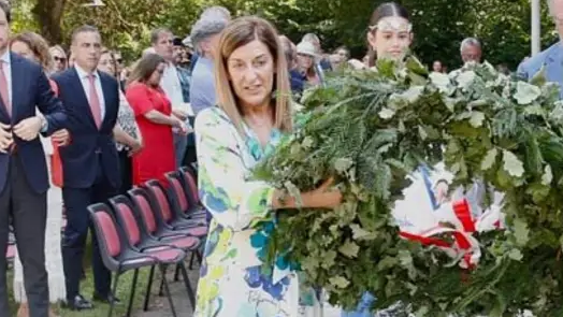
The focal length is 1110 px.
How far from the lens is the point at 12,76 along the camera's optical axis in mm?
7046

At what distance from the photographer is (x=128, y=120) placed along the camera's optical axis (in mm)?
10273

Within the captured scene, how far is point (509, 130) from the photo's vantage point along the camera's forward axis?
10.5 feet

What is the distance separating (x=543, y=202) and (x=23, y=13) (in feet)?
99.9

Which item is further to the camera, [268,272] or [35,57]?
[35,57]

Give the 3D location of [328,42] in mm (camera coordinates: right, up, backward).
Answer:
(1141, 2793, -27046)

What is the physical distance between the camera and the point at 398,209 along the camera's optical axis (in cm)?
343

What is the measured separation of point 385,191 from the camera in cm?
337

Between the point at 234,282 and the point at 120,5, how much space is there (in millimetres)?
27758

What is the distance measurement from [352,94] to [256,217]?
0.52m

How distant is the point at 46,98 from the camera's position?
23.6 ft

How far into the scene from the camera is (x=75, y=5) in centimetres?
3078

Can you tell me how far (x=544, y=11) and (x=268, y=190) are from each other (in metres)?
21.7

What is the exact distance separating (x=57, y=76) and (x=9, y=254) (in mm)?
1374

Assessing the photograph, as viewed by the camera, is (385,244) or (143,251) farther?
(143,251)

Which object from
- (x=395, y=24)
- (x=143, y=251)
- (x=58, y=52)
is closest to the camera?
(x=395, y=24)

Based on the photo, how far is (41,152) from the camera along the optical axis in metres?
7.08

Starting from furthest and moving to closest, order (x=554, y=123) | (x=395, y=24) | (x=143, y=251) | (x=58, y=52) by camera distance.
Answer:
1. (x=58, y=52)
2. (x=143, y=251)
3. (x=395, y=24)
4. (x=554, y=123)

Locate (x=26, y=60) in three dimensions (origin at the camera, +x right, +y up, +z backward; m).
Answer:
(-1.55, 0.59, -7.15)

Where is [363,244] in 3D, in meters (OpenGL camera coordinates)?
(0.26, -0.27, -3.51)

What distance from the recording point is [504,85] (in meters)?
3.38

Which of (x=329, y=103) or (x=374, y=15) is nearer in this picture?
(x=329, y=103)

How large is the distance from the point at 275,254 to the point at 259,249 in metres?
0.09
